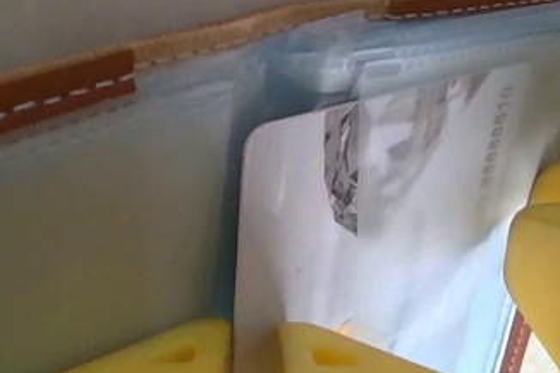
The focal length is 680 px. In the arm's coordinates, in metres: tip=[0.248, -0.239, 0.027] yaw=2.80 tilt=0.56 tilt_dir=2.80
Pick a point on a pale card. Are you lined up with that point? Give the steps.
Pale card: at (399, 224)
Going straight down, the gripper lands at: (251, 349)
Error right in the picture ≈ 0.027 m
Error up in the picture ≈ 0.011 m
Picture right, in the arm's axes = (cos(yaw), sin(yaw)) = (cos(2.80), sin(2.80)) = (-0.942, 0.335)
Picture up, in the arm's axes = (-sin(yaw), cos(yaw)) = (-0.335, -0.942)
Move = error right × picture right + error up × picture up = 0.027 × (-0.942, 0.335) + 0.011 × (-0.335, -0.942) = (-0.029, -0.001) m
Target = tip + move = (0.248, -0.239) + (-0.029, -0.001) = (0.219, -0.240) m
Distance to move = √((-0.029)² + (-0.001)²) = 0.029 m
Lined up (within 0.02 m)? 0.029 ≥ 0.02, so no
